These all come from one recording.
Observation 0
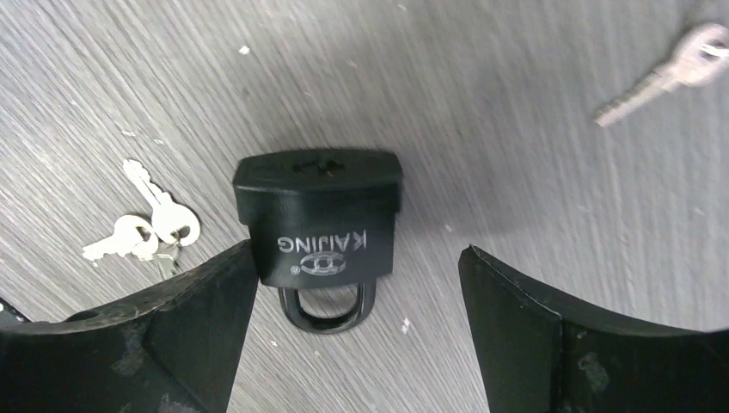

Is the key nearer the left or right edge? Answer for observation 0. right
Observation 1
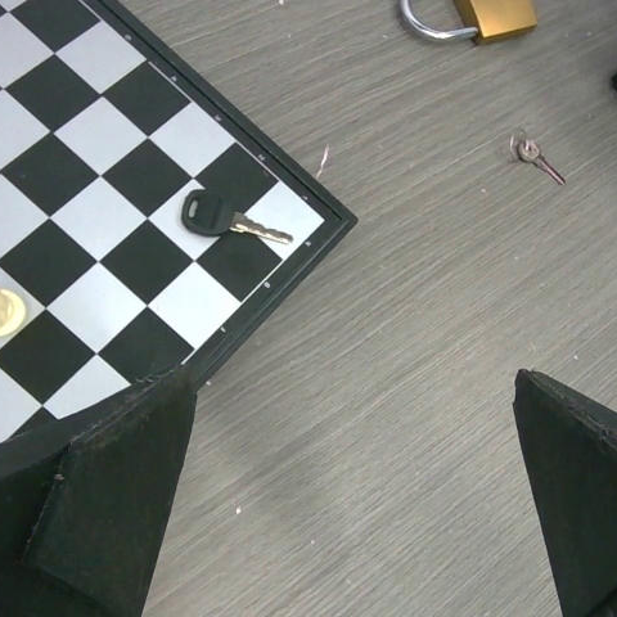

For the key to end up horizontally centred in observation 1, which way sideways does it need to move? right
